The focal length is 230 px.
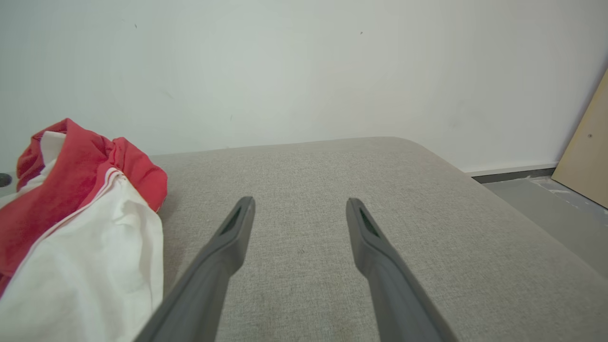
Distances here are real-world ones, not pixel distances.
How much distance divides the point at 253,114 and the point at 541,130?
1.044 m

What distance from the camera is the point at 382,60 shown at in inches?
24.99

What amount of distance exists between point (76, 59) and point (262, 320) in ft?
2.411

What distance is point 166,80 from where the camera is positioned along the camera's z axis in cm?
58.7

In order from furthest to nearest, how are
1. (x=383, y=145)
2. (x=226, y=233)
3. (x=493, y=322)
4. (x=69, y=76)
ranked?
(x=69, y=76) → (x=383, y=145) → (x=493, y=322) → (x=226, y=233)

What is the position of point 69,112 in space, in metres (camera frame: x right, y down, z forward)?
(-0.607, -0.154, 0.587)

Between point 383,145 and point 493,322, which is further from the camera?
point 383,145

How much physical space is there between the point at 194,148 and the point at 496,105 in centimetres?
97.4

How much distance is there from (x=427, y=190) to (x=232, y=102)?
53.1 cm

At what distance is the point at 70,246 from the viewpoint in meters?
0.154

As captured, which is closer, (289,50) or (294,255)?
(294,255)

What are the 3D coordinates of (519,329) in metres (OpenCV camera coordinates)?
(0.154, 0.112, 0.155)

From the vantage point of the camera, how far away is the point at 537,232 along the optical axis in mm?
236

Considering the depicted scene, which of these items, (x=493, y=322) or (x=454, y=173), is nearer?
(x=493, y=322)

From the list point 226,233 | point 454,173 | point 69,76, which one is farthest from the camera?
point 69,76

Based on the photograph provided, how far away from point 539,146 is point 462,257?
103.5 centimetres

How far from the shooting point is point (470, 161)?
0.851 metres

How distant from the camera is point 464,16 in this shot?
60.5 centimetres

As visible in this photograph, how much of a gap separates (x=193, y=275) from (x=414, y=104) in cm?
78.5

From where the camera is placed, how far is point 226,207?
263mm

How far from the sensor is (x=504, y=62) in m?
0.684

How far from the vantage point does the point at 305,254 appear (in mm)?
209

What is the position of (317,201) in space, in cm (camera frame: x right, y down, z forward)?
(1.8, 3.6, 27.3)
